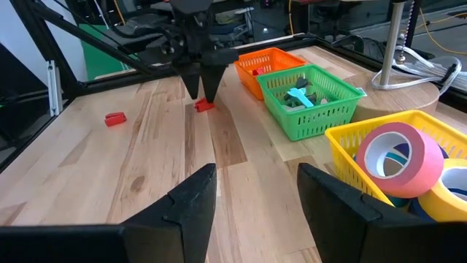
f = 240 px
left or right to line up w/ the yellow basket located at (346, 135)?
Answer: right
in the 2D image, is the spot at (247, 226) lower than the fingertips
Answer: yes
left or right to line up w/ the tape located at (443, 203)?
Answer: right
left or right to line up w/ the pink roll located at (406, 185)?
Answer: right
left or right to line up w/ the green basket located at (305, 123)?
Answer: right
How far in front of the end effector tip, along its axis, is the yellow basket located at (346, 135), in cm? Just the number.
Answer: 14.9
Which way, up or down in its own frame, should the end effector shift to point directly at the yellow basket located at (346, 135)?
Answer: down
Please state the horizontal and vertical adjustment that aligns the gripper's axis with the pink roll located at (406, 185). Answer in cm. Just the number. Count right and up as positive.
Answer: [11.8, -4.6]
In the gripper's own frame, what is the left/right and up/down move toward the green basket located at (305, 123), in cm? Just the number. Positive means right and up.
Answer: [8.0, -4.7]
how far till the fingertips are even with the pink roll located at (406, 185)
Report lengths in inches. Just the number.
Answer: 2.3
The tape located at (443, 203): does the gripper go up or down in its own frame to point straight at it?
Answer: down
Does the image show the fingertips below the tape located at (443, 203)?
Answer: no
